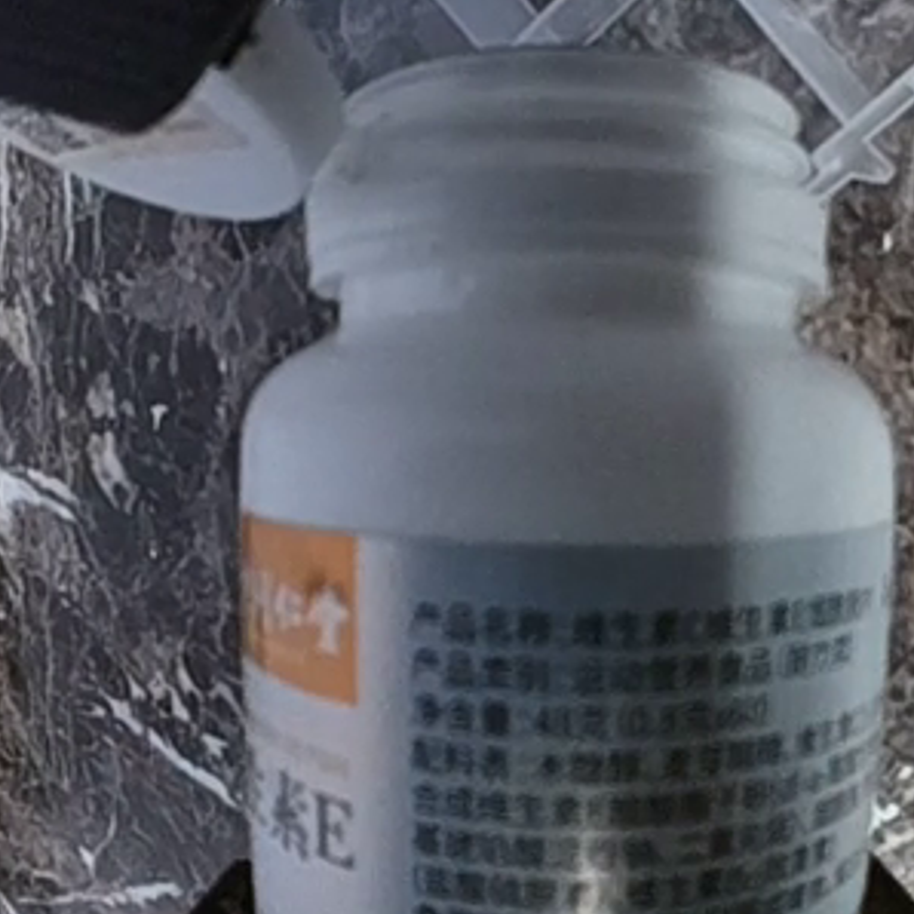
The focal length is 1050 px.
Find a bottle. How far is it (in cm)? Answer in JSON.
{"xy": [572, 510], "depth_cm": 5.6}
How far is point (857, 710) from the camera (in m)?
0.062
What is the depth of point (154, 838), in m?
0.233
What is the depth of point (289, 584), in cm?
6.3
